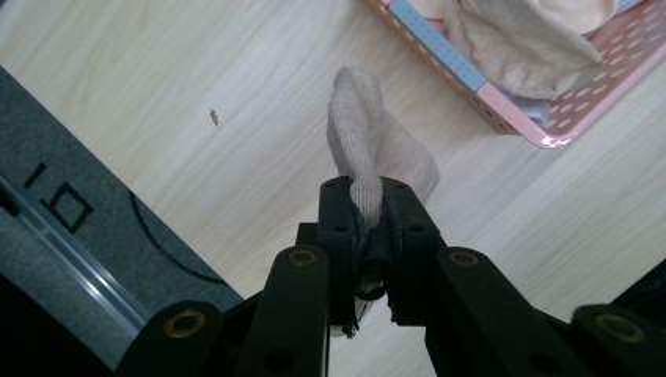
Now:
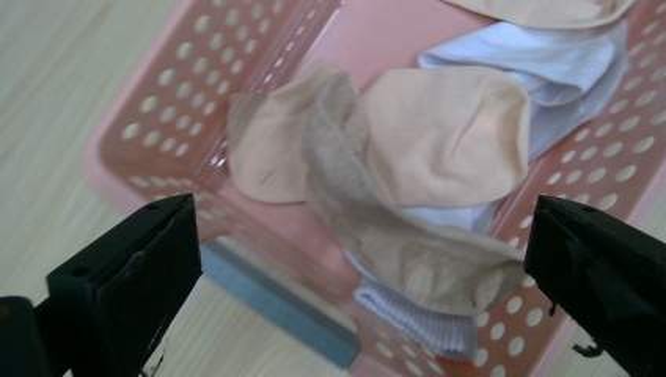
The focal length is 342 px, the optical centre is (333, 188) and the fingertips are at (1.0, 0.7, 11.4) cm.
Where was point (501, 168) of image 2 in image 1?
[596, 8]
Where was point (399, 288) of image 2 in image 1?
[499, 81]
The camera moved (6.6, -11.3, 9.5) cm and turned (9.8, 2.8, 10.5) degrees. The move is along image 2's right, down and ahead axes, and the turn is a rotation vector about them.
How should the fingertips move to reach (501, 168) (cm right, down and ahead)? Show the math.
Match in image 1: (596, 8)
Lens distortion: small
Corrected for the turn = (596, 8) rotated by (-9.8, -2.8, -10.5) degrees = (524, 44)
Disparity in y = 44 − 168 = -124 px
Pixels from centre = 44 − 188 = -144 px
Depth = (focal length × move down − pixels from centre × move ahead) ÷ disparity = (342 × (-11.3) − (-144) × 9.5) ÷ (-124) = (-3864.6 − (-1368)) ÷ (-124) = -2496.6 ÷ (-124) = 20.1 cm
Right of the camera = (x − centre x) × depth ÷ focal length = (501 − 333) × 20.1 ÷ 342 = 9.9 cm
Down from the camera = (y − centre y) × depth ÷ focal length = (168 − 188) × 20.1 ÷ 342 = -1.2 cm
Offset = (right, down, depth) − fingertips = (9.9, -1.2, 20.1) − (1.0, 0.7, 11.4) = (8.9, -1.9, 8.7) cm
Between the fingers? no
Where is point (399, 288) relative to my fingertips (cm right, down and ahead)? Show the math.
Match in image 1: (499, 81)
Lens distortion: small
Corrected for the turn = (499, 81) rotated by (-9.8, -2.8, -10.5) degrees = (457, 119)
Disparity in y = 119 − 288 = -169 px
Pixels from centre = 119 − 188 = -69 px
Depth = (focal length × move down − pixels from centre × move ahead) ÷ disparity = (342 × (-11.3) − (-69) × 9.5) ÷ (-169) = (-3864.6 − (-655.5)) ÷ (-169) = -3209.1 ÷ (-169) = 19.0 cm
Right of the camera = (x − centre x) × depth ÷ focal length = (399 − 333) × 19.0 ÷ 342 = 3.7 cm
Down from the camera = (y − centre y) × depth ÷ focal length = (288 − 188) × 19.0 ÷ 342 = 5.6 cm
Offset = (right, down, depth) − fingertips = (3.7, 5.6, 19.0) − (1.0, 0.7, 11.4) = (2.7, 4.9, 7.6) cm
Between the fingers? no
